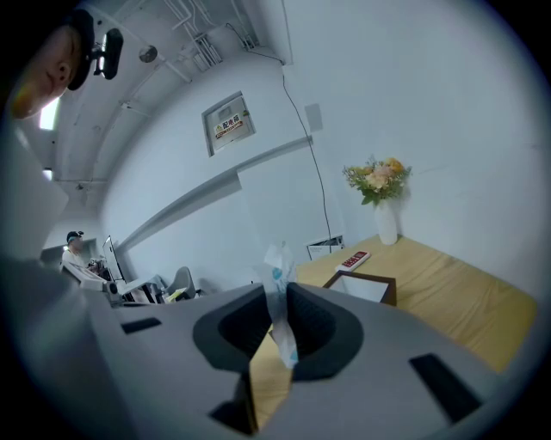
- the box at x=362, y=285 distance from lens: 221 mm.
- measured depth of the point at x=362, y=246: 491 mm.
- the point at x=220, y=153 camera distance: 994 mm.
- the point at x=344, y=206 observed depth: 883 mm.
